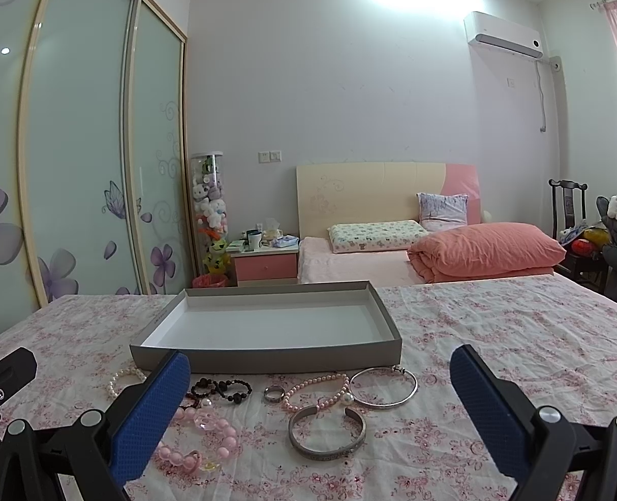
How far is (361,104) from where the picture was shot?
2263 millimetres

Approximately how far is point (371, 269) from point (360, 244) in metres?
0.34

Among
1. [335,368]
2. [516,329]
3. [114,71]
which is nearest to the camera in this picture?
[335,368]

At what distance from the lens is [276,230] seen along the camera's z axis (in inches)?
92.66

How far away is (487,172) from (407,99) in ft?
3.10

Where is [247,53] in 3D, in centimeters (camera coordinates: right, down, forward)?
(-51.0, -160.6, 215.6)

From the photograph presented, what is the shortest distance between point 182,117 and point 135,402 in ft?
8.54

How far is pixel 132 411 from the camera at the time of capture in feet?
0.22

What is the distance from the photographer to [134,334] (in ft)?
1.41

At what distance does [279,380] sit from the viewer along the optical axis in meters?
0.32

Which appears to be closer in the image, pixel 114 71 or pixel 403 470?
pixel 403 470

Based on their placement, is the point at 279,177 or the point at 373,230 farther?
the point at 279,177

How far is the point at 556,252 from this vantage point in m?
1.13

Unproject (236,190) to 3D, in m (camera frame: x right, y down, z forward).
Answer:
(-0.569, -0.472, 2.410)

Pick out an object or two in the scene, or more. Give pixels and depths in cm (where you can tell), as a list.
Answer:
- pink bead bracelet (199, 443)
- silver cuff (328, 432): 24.1 cm
- thin silver bangle (383, 387)
- pink pearl strand (316, 390)
- shallow grey tray (266, 358): 32.6 cm
- small ring (274, 394)

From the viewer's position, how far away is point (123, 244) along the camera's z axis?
4.896 feet

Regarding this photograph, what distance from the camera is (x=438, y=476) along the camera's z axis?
0.576ft

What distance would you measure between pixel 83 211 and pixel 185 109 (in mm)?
1467
